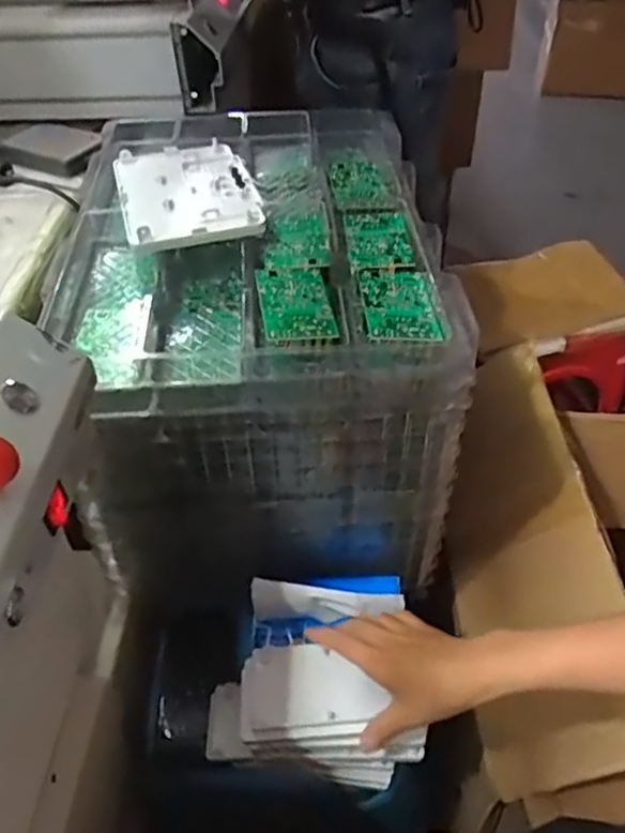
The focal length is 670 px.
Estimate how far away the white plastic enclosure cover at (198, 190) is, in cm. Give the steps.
Edges: (120, 205), (255, 183)
True size ~ 13.8 cm
Size in the image = sqrt((255 - 120)**2 + (205 - 183)**2) = 137 px
Distance = focal length * true size / size in the image = 670 * 13.8 / 137 = 67.5 cm
